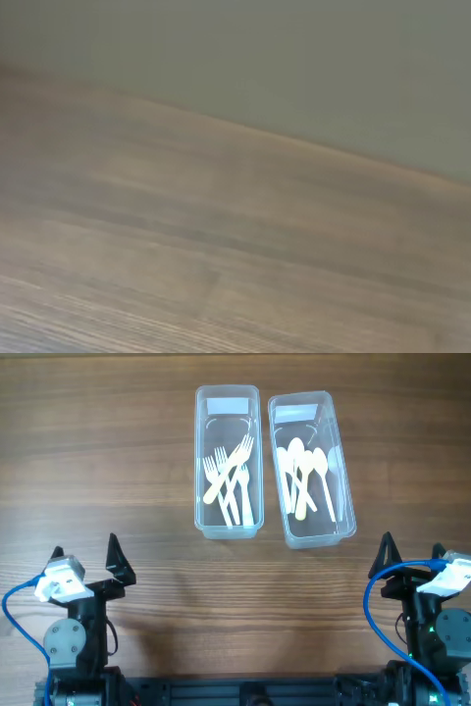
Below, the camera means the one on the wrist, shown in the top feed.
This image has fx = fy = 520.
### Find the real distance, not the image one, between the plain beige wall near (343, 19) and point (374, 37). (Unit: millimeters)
38 millimeters

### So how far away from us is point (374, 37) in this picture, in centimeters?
55.8 centimeters

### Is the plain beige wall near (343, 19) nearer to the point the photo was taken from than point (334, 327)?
No

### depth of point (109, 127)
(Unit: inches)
22.8 inches

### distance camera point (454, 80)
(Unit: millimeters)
556 millimeters

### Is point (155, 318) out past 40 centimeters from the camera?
No

